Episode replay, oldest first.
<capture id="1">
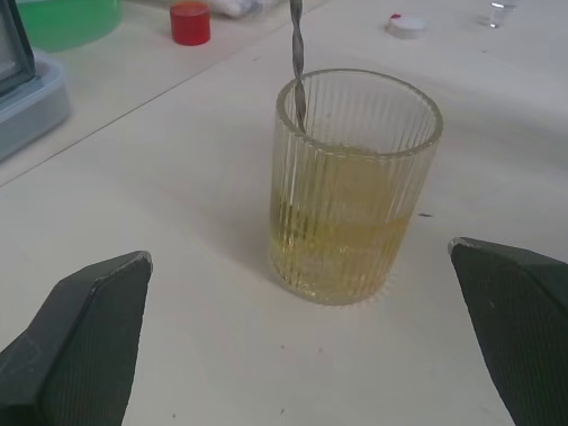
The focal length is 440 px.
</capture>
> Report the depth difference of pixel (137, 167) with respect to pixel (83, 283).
21.6 cm
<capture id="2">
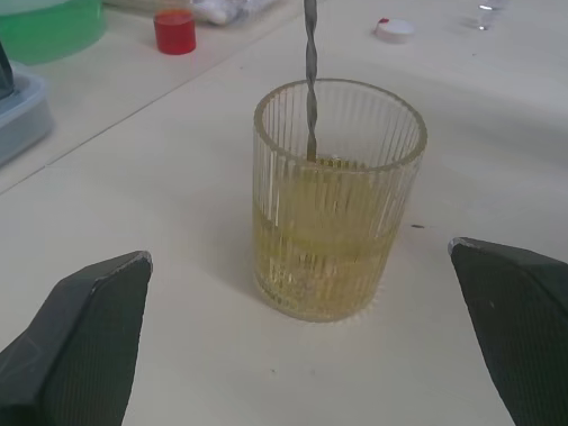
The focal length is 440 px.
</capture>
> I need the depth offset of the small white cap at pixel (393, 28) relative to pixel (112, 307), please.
37.8 cm
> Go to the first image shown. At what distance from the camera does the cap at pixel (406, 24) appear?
45.6 cm
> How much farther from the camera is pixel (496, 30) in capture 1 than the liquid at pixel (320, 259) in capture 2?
29.5 cm
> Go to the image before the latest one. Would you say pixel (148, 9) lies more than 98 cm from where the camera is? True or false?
False
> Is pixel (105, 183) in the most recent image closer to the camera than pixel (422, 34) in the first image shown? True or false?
True
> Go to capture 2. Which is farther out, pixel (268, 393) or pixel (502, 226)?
Pixel (502, 226)
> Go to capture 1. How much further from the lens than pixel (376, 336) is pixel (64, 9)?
17.3 cm
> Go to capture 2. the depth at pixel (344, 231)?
17.7 cm
